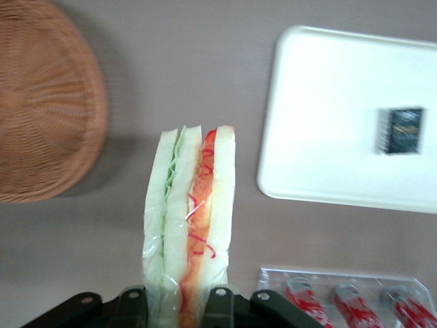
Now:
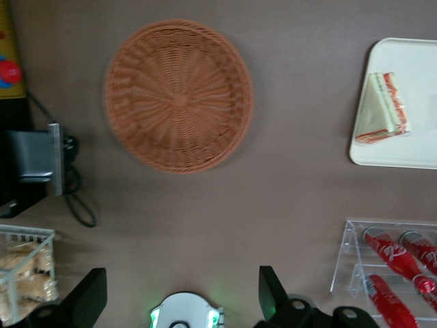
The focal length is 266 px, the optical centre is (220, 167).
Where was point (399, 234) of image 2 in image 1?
[329, 288]
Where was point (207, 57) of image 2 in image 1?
[46, 40]
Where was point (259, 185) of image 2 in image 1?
[140, 219]
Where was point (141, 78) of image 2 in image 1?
out of view
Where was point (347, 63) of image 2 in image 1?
[250, 59]
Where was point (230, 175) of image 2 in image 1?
[99, 205]
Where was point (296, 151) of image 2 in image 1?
hidden
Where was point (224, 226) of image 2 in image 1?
[97, 272]
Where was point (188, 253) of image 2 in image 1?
[50, 307]
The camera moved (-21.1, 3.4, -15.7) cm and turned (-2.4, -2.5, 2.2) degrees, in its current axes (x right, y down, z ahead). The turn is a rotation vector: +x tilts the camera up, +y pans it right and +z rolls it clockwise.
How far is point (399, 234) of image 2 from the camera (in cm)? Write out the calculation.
Same point in image 1: (329, 288)
Lens distortion: small
Corrected for the turn = (329, 288) rotated by (2.4, 2.5, -2.2) degrees = (345, 273)
Disparity in x = 345 - 399 = -54 px
Pixels from centre = 345 - 220 = 125 px
Depth = (focal length * move right - pixels from centre * move ahead) / disparity = (266 * (-21.1) - 125 * (-15.7)) / (-54) = (-5612.6 - (-1962.5)) / (-54) = -3650.1 / (-54) = 67.6 cm
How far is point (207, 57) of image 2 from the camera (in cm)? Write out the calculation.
Same point in image 1: (46, 40)
Lens distortion: small
Corrected for the turn = (46, 40) rotated by (2.4, 2.5, -2.2) degrees = (54, 36)
Disparity in x = 54 - 207 = -153 px
Pixels from centre = 54 - 220 = -166 px
Depth = (focal length * move right - pixels from centre * move ahead) / disparity = (266 * (-21.1) - (-166) * (-15.7)) / (-153) = (-5612.6 - 2606.2) / (-153) = -8218.8 / (-153) = 53.7 cm
